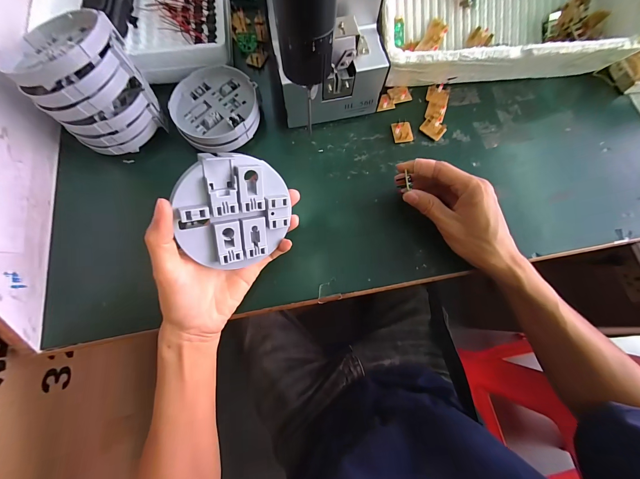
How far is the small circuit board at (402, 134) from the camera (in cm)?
36.2
